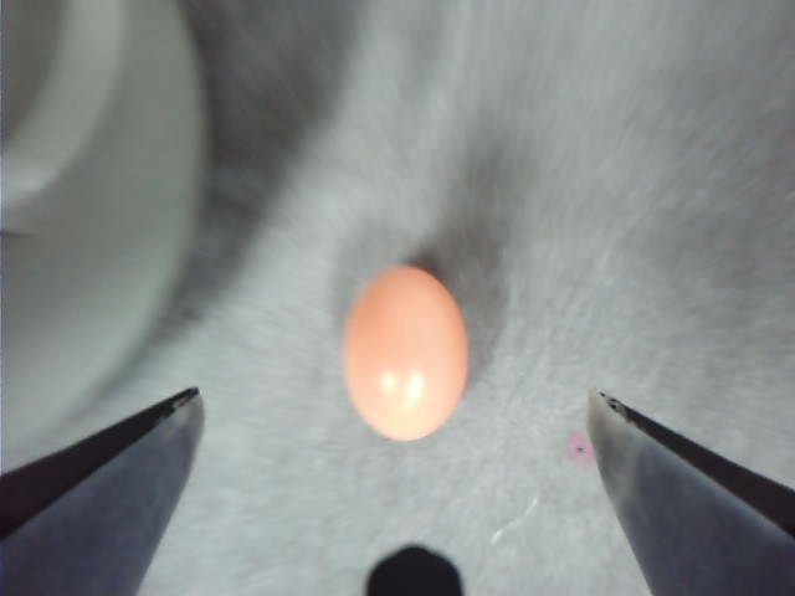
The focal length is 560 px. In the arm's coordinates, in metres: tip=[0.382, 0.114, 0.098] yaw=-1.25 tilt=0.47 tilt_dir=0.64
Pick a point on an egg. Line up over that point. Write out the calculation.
Egg: pixel (404, 350)
Going straight down, the gripper lands at: (429, 388)
Offset right in the picture ≈ -0.009 m
Offset up in the picture ≈ 0.012 m
Picture right, in the arm's axes = (cos(yaw), sin(yaw)) = (cos(-1.25), sin(-1.25)) = (0.315, -0.949)
Picture up, in the arm's axes = (-sin(yaw), cos(yaw)) = (0.949, 0.315)
Move = offset right × picture right + offset up × picture up = -0.009 × (0.315, -0.949) + 0.012 × (0.949, 0.315) = (0.009, 0.012) m
New position = tip + move = (0.382, 0.114) + (0.009, 0.012) = (0.391, 0.126) m
Length of the move = √(0.009² + 0.012²) = 0.015 m
Lined up before moving (within 0.02 m)? 0.015 < 0.02, so yes
